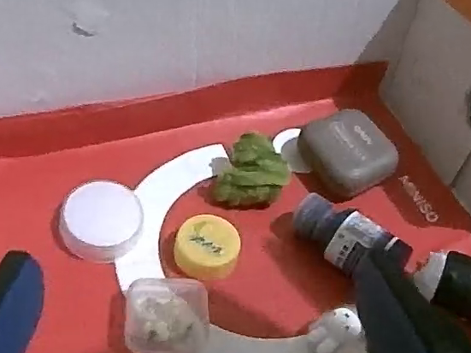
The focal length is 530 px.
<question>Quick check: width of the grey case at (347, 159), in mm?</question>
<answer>50 mm</answer>
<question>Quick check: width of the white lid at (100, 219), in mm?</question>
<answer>38 mm</answer>
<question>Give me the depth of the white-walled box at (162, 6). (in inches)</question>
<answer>9.8 in</answer>
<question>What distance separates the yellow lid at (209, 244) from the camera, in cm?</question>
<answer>23.2 cm</answer>
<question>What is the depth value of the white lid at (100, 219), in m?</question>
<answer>0.235 m</answer>
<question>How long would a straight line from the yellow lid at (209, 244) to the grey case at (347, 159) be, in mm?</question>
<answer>92 mm</answer>
